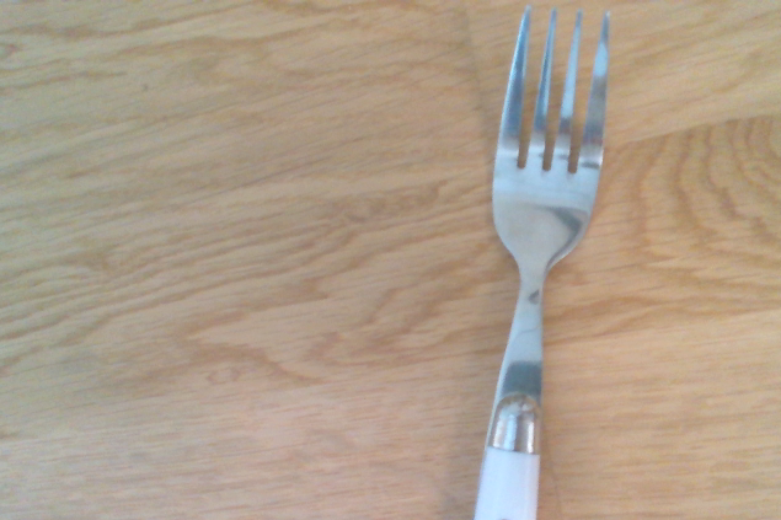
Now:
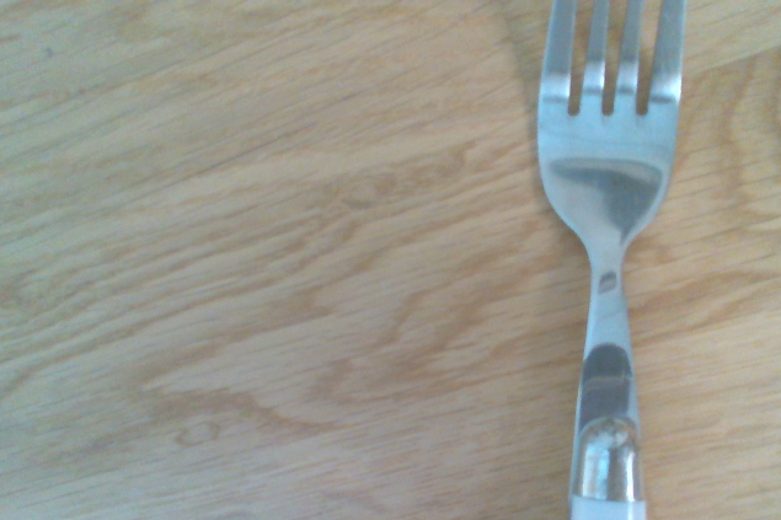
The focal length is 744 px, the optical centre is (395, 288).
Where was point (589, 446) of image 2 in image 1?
[502, 411]
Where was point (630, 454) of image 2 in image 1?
[531, 419]
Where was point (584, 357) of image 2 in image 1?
[507, 348]
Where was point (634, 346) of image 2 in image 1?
[547, 344]
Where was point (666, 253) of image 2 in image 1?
[581, 278]
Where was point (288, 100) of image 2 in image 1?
[314, 137]
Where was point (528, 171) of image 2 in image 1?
[484, 206]
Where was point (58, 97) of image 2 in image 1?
[148, 120]
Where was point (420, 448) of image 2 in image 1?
[383, 403]
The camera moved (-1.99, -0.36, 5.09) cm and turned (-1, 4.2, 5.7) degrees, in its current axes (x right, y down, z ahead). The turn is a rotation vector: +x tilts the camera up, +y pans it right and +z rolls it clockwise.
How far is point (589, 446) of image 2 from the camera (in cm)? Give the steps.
Match in image 1: (502, 411)
Lens distortion: small
Without the rotation = (502, 411) rotated by (1, -4.2, -5.7) degrees = (458, 388)
Parallax in x = 458 - 589 = -131 px
Pixels from centre = 458 - 395 = 63 px
Depth = (focal length · move right - pixels from centre · move ahead) / parallax = (744 · (-1.99) - 63 · 5.09) / (-131) = (-1480.56 - 320.67) / (-131) = -1801.23 / (-131) = 13.7 cm
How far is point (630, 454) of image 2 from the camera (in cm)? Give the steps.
Match in image 1: (531, 419)
Lens distortion: small
Without the rotation = (531, 419) rotated by (1, -4.2, -5.7) degrees = (487, 393)
Parallax in x = 487 - 630 = -143 px
Pixels from centre = 487 - 395 = 92 px
Depth = (focal length · move right - pixels from centre · move ahead) / parallax = (744 · (-1.99) - 92 · 5.09) / (-143) = (-1480.56 - 468.28) / (-143) = -1948.84 / (-143) = 13.6 cm
